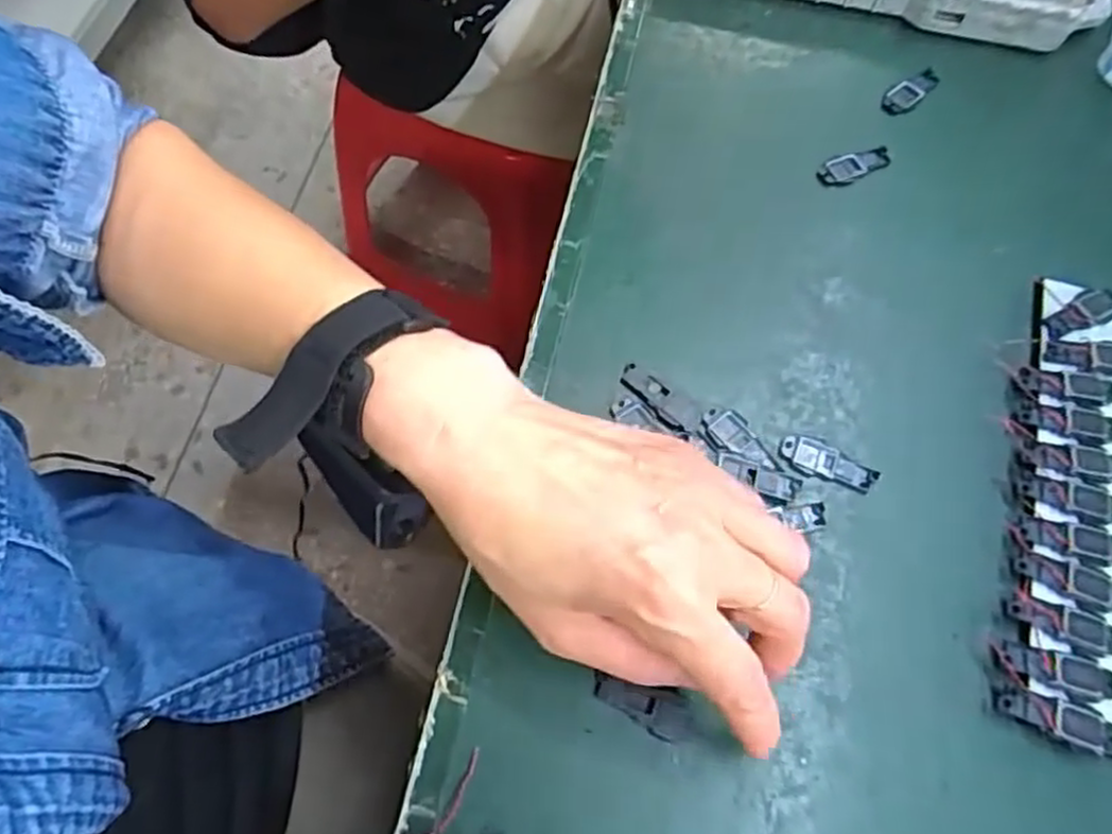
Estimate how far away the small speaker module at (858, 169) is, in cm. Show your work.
Edge pixels: (817, 179), (890, 155)
Actual span: about 4.0 cm
Span in pixels = sqrt((890 - 817)^2 + (179 - 155)^2) = 77 px
Focal length: about 780 px
Distance from the camera = focal length * actual span / span in pixels = 780 * 4.0 / 77 = 40.5 cm
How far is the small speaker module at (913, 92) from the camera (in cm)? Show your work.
Edge pixels: (880, 108), (939, 79)
Actual span: about 3.6 cm
Span in pixels = sqrt((939 - 880)^2 + (108 - 79)^2) = 66 px
Distance from the camera = focal length * actual span / span in pixels = 780 * 3.6 / 66 = 42.5 cm
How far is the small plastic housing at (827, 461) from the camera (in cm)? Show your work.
Edge pixels: (780, 443), (870, 488)
Actual span: about 4.3 cm
Span in pixels = sqrt((870 - 780)^2 + (488 - 443)^2) = 101 px
Distance from the camera = focal length * actual span / span in pixels = 780 * 4.3 / 101 = 33.2 cm
